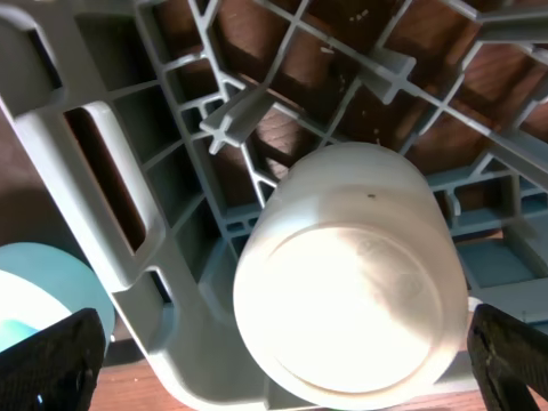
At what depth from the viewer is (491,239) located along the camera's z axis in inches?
7.80

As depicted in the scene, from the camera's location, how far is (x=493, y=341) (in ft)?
0.277

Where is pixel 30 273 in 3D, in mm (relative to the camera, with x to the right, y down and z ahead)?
(-141, 39, 214)

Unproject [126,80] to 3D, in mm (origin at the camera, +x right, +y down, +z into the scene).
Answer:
(-66, -56, 166)

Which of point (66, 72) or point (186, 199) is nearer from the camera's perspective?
point (66, 72)

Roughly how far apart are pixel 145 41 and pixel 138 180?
0.072m

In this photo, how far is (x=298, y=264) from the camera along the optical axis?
0.289 feet

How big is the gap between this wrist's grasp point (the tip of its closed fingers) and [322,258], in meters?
0.026

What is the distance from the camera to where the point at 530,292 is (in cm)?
15.1

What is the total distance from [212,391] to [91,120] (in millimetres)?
119

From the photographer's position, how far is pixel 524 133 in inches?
6.49

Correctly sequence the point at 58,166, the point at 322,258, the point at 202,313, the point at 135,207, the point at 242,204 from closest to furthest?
the point at 322,258, the point at 58,166, the point at 135,207, the point at 202,313, the point at 242,204

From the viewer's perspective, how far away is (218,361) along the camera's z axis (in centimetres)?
16.8

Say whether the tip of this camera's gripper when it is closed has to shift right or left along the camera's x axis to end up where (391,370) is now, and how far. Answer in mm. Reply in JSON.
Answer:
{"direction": "right", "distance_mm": 27}

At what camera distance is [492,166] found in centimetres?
18.4

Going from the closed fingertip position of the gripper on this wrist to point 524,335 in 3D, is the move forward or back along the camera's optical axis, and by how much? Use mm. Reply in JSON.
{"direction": "back", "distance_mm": 20}

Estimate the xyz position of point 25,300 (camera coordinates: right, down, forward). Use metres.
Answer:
(-0.144, 0.055, 0.215)

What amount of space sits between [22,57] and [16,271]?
14.5 centimetres

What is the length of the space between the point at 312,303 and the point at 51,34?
0.120 meters

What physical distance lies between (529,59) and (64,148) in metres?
0.200

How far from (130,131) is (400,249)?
0.127 metres

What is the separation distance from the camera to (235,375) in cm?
16.3

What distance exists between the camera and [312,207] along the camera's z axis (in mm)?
89

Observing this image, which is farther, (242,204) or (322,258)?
(242,204)

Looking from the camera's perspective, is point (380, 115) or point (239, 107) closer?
point (239, 107)

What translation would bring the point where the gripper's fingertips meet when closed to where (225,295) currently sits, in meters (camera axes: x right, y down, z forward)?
(-0.027, 0.013, 0.102)

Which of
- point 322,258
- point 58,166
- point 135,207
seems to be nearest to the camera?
point 322,258
